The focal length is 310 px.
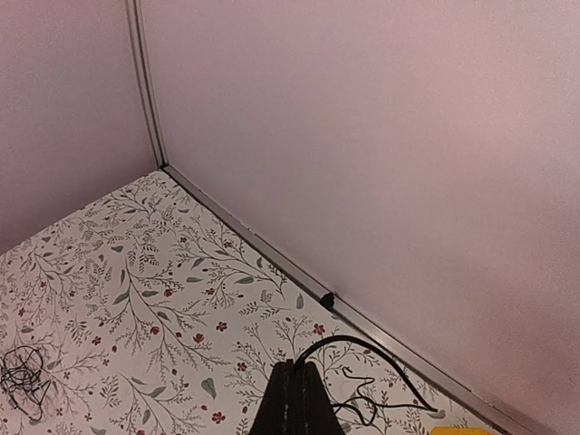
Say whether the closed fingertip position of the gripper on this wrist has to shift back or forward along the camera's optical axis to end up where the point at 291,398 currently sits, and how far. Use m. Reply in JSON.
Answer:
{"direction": "back", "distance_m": 0.018}

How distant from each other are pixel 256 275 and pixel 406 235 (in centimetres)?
27.4

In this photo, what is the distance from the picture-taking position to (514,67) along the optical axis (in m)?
0.175

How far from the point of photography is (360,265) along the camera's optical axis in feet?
1.395

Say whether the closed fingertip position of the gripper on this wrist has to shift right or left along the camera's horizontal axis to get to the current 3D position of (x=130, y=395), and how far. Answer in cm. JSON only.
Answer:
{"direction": "left", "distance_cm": 22.6}

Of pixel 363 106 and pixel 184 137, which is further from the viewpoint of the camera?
pixel 184 137

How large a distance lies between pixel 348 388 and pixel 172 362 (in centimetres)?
24.9

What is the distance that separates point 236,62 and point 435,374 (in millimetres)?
545

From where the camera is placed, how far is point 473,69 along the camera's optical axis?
0.201 metres

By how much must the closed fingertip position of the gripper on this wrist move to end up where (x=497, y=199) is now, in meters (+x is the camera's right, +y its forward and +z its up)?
(0.185, 0.143, 0.067)

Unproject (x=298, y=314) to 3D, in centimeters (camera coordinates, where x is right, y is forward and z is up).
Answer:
(1.1, 45.9, -15.2)

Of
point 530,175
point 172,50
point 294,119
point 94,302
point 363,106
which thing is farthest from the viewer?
point 172,50

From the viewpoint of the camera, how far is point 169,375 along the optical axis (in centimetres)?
37.2

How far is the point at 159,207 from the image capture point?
65.7 cm

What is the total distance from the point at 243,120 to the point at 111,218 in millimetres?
405

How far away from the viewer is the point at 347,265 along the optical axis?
447mm

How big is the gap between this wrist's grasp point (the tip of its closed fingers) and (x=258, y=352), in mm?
349

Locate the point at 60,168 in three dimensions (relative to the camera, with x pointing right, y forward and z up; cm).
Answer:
(-58.3, 62.4, 12.0)

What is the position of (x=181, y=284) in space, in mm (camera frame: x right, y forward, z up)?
(-188, 500, -117)

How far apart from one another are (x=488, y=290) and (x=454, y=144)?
0.534 feet

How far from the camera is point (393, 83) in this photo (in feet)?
0.863

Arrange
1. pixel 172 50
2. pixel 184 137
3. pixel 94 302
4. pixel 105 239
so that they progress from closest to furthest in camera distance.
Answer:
1. pixel 94 302
2. pixel 172 50
3. pixel 105 239
4. pixel 184 137

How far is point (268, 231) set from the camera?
1.883 feet

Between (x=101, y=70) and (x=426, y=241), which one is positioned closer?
(x=426, y=241)

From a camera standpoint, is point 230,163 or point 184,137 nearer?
point 230,163

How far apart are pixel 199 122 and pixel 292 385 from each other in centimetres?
57.4

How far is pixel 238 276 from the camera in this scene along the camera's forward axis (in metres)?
0.514
